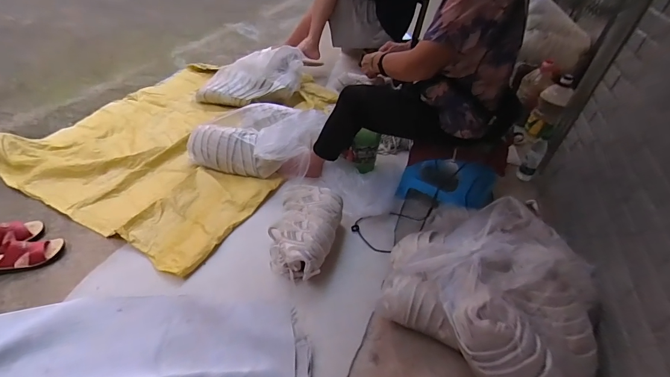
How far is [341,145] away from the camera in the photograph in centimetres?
138.0

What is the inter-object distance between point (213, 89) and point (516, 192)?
1551 millimetres

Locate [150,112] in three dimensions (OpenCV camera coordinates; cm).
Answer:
(-91.4, -37.4, 181.2)

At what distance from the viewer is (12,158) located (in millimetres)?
1388

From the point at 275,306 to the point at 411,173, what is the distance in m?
0.720

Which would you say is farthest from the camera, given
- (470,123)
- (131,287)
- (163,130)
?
(163,130)

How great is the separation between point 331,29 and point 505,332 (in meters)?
2.144

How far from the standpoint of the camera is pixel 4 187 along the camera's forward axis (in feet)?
4.276

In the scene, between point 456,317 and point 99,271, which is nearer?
point 456,317

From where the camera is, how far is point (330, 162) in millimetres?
1498

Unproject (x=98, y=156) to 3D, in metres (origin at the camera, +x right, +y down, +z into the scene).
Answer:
(-0.956, -0.130, 1.480)

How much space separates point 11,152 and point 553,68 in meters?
2.669

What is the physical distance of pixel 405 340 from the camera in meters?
1.000

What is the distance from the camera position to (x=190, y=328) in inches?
36.45

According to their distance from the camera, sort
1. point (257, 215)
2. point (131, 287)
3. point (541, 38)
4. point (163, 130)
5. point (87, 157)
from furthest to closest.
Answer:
1. point (541, 38)
2. point (163, 130)
3. point (87, 157)
4. point (257, 215)
5. point (131, 287)

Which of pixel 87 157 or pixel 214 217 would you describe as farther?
pixel 87 157

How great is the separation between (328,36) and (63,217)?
1.822 metres

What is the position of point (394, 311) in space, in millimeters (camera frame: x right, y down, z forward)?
(158, 324, 964)

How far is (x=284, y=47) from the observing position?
198.2 centimetres

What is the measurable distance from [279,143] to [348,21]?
4.365 ft

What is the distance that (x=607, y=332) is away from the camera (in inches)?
36.07

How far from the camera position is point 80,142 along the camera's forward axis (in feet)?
5.061
